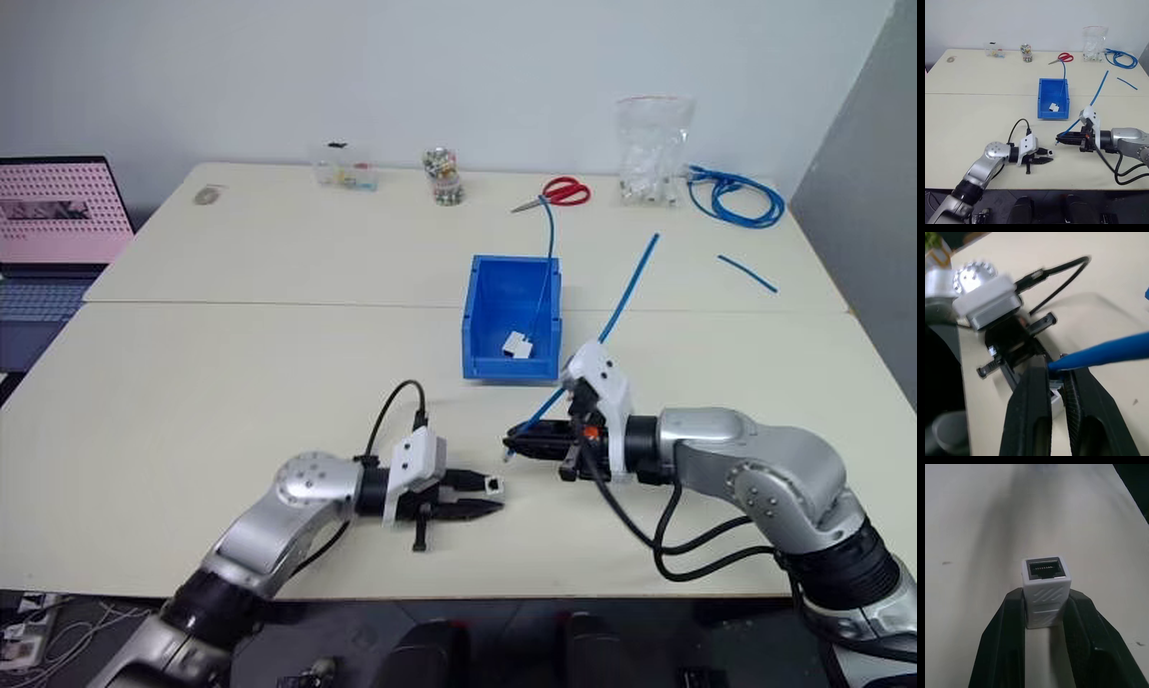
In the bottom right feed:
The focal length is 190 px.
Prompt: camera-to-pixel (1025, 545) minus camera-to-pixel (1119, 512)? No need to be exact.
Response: -5 cm

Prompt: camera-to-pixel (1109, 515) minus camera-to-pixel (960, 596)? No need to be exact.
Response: 8 cm

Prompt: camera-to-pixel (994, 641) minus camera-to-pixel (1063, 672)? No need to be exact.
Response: -2 cm

